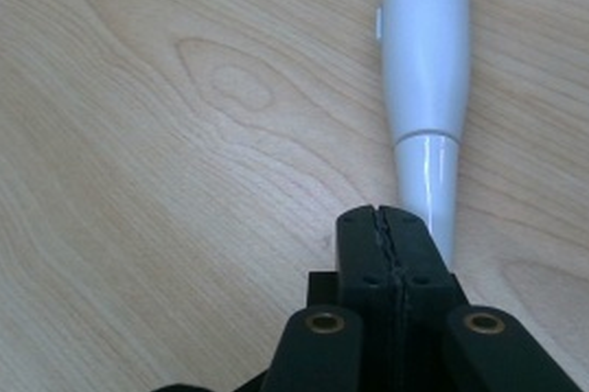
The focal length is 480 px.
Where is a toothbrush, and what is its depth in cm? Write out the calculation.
Pixel: (423, 18)
Endpoints: (388, 109), (465, 109)
Span in pixels = 465 − 388 = 77 px
Physical span ≈ 2.0 cm
Distance = focal length × physical span ÷ span in pixels = 480 × 2.0 ÷ 77 = 12.5 cm
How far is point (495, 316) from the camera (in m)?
0.072
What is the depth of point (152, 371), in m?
0.121
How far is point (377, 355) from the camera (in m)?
0.079
